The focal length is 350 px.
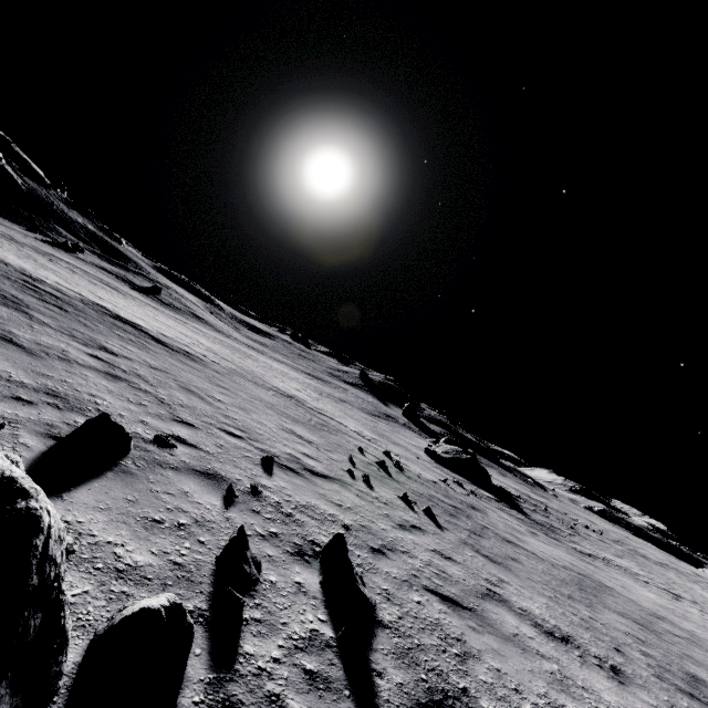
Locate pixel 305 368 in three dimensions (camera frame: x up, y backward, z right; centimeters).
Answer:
(-272, -6438, -875)

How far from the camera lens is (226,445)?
7309 millimetres

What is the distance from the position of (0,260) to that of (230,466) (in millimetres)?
16145

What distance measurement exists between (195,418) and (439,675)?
6417mm

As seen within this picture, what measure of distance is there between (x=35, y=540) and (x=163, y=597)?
126 cm

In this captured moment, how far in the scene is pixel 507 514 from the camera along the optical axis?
20328 millimetres

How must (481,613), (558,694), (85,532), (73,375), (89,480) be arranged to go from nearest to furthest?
1. (85,532)
2. (89,480)
3. (558,694)
4. (481,613)
5. (73,375)

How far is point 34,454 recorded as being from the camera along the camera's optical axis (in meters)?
3.93

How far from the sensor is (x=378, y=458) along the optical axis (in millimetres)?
15453

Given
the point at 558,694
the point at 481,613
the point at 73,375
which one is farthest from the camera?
the point at 73,375

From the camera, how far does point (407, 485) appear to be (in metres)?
12.9

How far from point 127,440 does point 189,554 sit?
2.10m

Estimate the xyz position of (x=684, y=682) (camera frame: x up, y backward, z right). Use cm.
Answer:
(-689, -744, 694)

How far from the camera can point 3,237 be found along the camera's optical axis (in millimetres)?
24031

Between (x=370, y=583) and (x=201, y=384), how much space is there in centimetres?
884

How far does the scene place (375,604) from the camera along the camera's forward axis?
4477 millimetres

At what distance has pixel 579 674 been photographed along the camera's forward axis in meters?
5.45

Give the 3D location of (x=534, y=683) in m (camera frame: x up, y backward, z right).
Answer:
(-4.27, -4.59, 2.35)

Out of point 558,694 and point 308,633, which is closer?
point 308,633

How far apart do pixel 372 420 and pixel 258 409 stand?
84.1 ft

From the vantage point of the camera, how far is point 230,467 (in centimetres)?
633

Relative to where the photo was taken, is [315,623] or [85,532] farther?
[315,623]

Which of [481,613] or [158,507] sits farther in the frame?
[481,613]
